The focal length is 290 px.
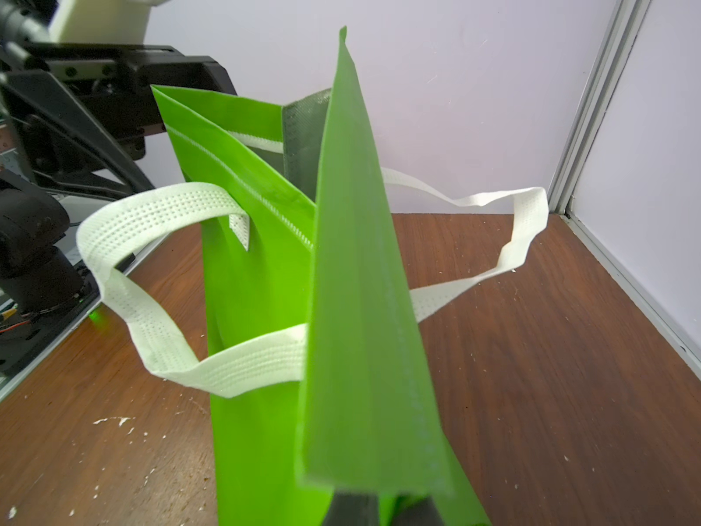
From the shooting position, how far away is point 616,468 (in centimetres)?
23.5

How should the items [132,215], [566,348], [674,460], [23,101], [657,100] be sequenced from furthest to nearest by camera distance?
[657,100] > [566,348] > [674,460] > [23,101] > [132,215]

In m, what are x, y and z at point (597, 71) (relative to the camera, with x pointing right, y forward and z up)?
(0.402, 0.465, 0.292)

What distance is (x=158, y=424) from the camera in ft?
0.952

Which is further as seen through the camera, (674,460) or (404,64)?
(404,64)

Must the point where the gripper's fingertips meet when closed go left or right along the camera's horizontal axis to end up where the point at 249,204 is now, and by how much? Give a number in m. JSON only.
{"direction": "left", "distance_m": 0.050}

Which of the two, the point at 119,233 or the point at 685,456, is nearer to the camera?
the point at 119,233

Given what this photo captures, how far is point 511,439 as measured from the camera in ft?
0.845

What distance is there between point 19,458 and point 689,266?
0.715m

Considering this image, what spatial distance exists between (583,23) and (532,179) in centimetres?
23.0

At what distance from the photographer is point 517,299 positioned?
0.391 m

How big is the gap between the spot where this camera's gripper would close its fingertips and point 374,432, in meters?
0.047

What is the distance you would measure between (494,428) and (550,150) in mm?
497

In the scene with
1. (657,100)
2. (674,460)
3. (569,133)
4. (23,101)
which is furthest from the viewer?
(569,133)

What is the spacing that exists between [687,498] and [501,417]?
0.443 feet

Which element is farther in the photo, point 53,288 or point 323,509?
point 53,288

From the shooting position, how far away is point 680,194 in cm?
34.4

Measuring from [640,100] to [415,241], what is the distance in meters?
0.367

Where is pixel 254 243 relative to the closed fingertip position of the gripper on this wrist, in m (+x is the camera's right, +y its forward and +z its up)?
(-0.049, 0.045, 0.059)

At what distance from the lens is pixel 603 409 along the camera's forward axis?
0.894ft

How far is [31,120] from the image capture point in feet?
0.530

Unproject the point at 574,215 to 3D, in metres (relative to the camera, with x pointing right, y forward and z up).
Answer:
(0.425, 0.543, 0.085)

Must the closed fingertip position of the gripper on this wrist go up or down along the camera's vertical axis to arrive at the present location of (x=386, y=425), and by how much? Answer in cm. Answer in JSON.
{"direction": "up", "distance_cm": 2.2}

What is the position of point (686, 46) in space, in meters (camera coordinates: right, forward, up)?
(0.409, 0.342, 0.246)

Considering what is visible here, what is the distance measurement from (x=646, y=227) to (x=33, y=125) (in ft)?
2.009

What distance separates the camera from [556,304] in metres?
0.378

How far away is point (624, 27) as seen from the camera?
423mm
